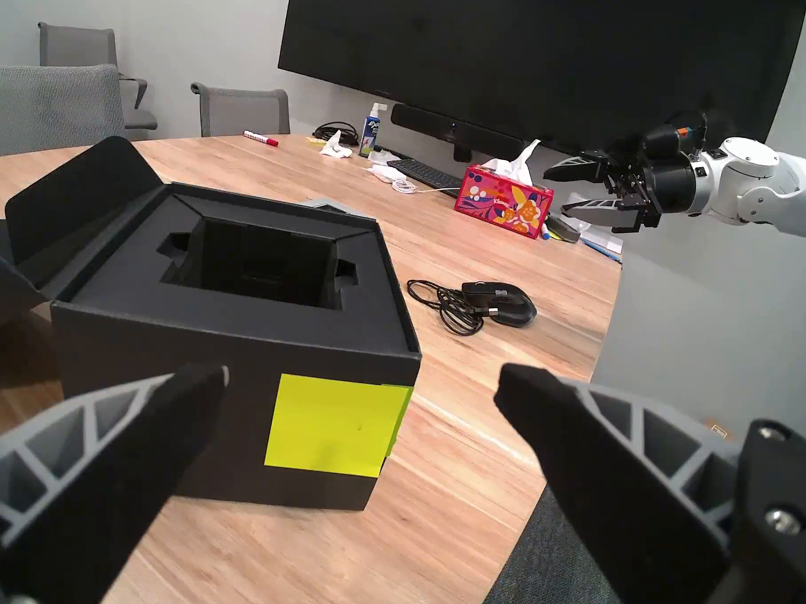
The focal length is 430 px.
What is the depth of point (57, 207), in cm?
39.9
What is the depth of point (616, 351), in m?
1.44
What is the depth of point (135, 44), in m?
2.35
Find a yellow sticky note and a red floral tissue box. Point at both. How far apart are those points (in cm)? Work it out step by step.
Yellow sticky note: at (331, 425), depth ≈ 26.4 cm
Red floral tissue box: at (489, 196), depth ≈ 110.9 cm
Offset across the image ≈ 43.1 cm
Depth offset = 110.9 - 26.4 = 84.5 cm
Distance = √(offset across the image² + depth offset²) = √(43.1² + 84.5²) = 94.9 cm
